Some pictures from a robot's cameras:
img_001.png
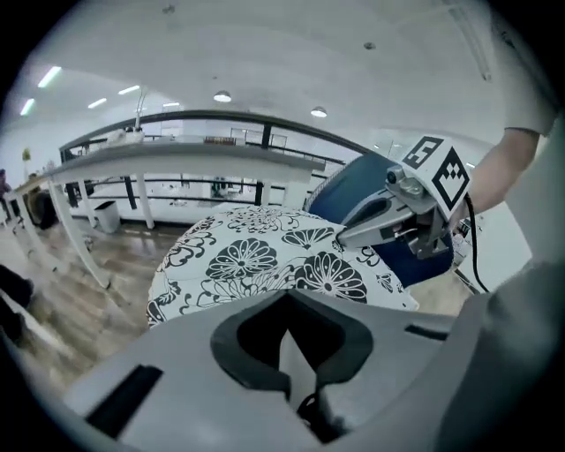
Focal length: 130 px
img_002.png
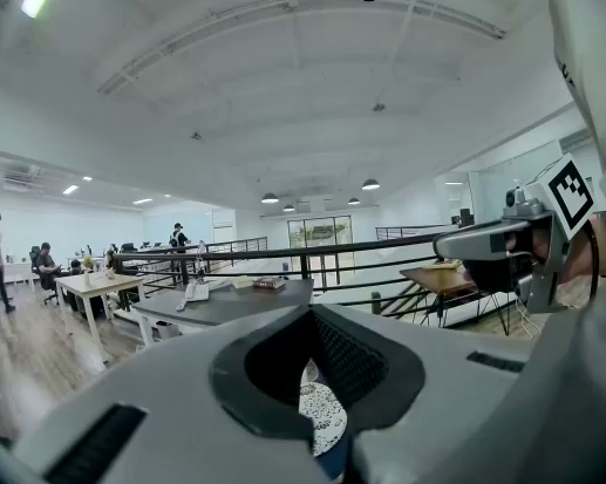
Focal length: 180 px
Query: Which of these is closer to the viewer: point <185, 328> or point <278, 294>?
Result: point <278, 294>
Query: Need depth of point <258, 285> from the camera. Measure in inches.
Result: 56.6
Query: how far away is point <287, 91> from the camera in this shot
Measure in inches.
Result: 93.1
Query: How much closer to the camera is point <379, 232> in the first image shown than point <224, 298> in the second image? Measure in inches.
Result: 41.5
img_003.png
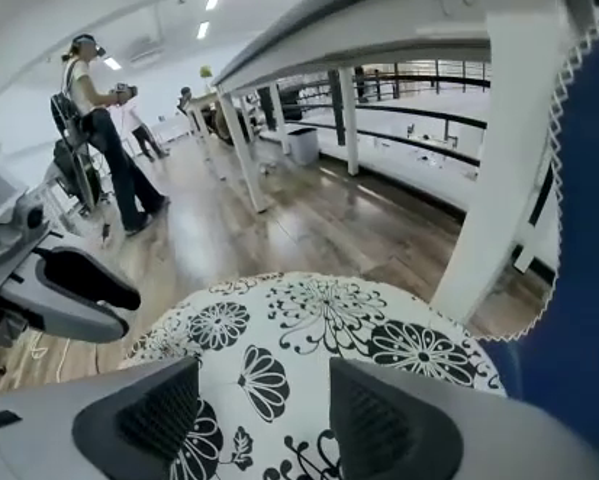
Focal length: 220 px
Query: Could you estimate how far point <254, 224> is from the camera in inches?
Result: 48.3
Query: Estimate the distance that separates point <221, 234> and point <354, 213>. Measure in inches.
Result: 29.4
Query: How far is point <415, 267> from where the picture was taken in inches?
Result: 32.6
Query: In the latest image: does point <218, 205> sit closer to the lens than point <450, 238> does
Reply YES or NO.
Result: NO.
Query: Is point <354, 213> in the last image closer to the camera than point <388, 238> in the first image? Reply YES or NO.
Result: NO.
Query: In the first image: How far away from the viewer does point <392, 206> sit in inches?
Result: 5.9
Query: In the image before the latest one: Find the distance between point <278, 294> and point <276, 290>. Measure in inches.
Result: 4.2
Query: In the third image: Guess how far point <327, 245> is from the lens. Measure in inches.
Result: 39.2
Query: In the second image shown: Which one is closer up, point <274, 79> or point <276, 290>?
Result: point <276, 290>
